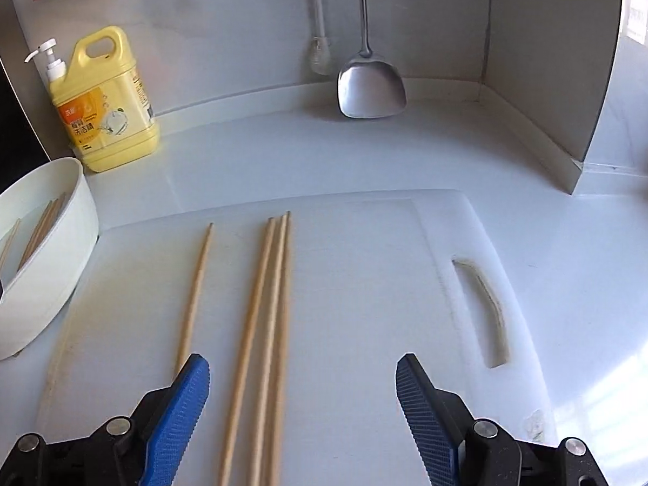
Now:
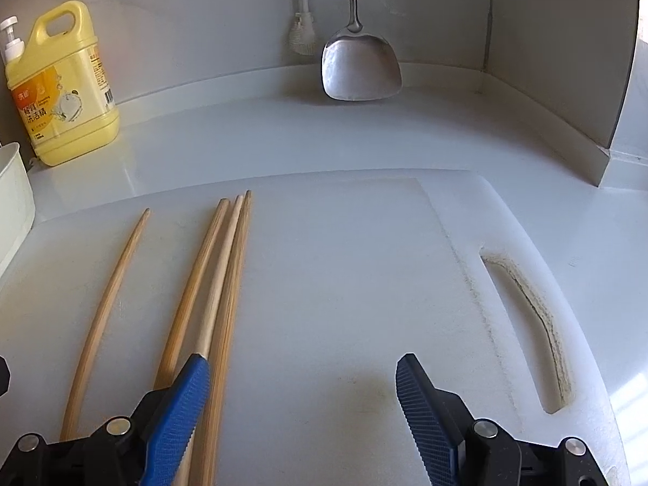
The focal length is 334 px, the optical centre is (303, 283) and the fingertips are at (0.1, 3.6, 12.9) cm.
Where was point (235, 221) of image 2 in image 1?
[283, 238]
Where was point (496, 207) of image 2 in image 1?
[472, 222]
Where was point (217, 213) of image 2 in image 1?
[268, 230]
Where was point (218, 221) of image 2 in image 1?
[269, 238]
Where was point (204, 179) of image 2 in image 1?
[249, 196]
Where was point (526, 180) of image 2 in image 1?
[505, 193]
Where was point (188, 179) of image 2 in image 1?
[235, 195]
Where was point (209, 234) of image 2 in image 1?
[265, 247]
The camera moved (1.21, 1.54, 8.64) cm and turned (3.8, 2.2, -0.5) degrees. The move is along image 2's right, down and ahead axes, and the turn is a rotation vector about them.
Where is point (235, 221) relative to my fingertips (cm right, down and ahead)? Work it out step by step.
In image 1: (283, 238)
Lens distortion: small
Corrected for the turn = (283, 238) rotated by (-3.8, -2.2, 0.5) degrees = (271, 260)
Shift in y = 260 − 221 = 39 px
Pixels from centre = 260 − 283 = -23 px
Depth = (focal length × move down − pixels from centre × move ahead) / shift = (334 × 1.54 − (-23) × 8.64) / 39 = (514.36 − (-198.72)) / 39 = 713.08 / 39 = 18.3 cm
Right of the camera = (x − centre x) × depth / focal length = (235 − 303) × 18.3 / 334 = -3.7 cm
Down from the camera = (y − centre y) × depth / focal length = (221 − 283) × 18.3 / 334 = -3.4 cm
From the fingertips = (right, down, depth) − fingertips = (-3.7, -3.4, 18.3) − (0.1, 3.6, 12.9) = (-3.8, -7.0, 5.4) cm
Between the fingers? no
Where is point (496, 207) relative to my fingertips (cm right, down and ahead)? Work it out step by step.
In image 1: (472, 222)
Lens distortion: too large to triangulate
Depth ≈ 19.4 cm
Right of the camera ≈ 13.1 cm
Down from the camera ≈ -5.2 cm
From the fingertips = (right, down, depth) − fingertips = (13.1, -5.2, 19.4) − (0.1, 3.6, 12.9) = (13.0, -8.8, 6.5) cm
Between the fingers? no
